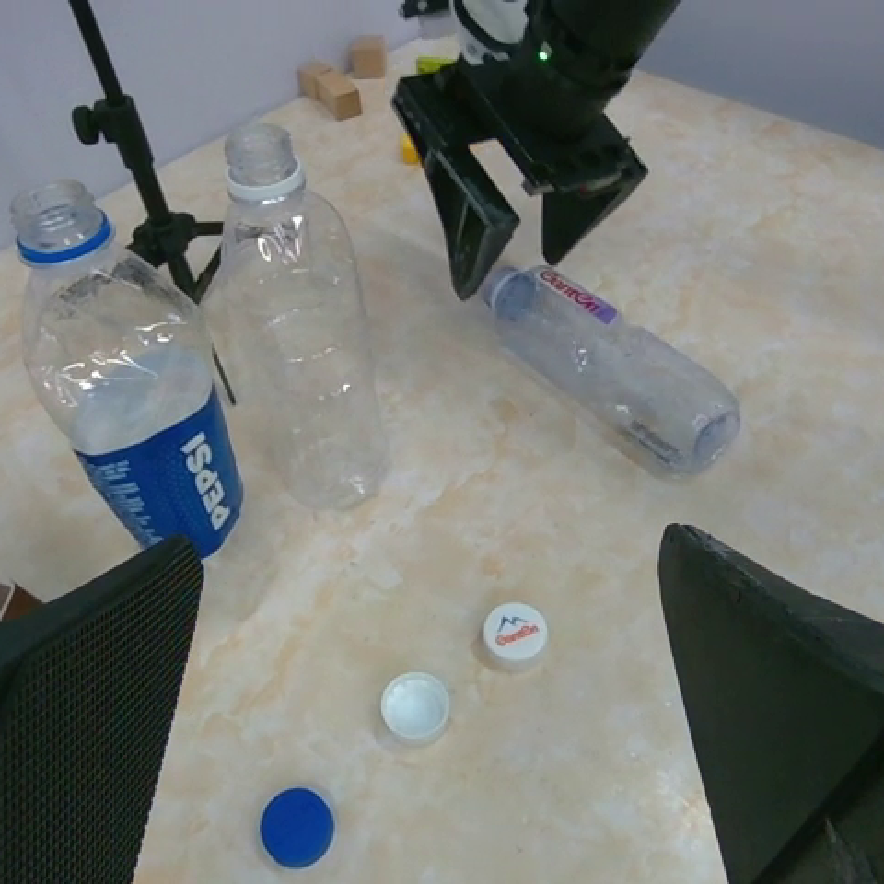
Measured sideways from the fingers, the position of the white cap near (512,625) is 3.9cm to the right.
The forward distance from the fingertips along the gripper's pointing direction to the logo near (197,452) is 12.6cm.
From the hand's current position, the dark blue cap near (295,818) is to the left.
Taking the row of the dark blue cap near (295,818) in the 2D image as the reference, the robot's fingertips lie above it.
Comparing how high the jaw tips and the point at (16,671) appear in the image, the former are higher.
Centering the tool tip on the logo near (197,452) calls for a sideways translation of 9.6cm to the left.
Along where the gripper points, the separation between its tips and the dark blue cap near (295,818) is 1.3cm.
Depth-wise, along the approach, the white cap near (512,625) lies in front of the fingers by 10.0cm.
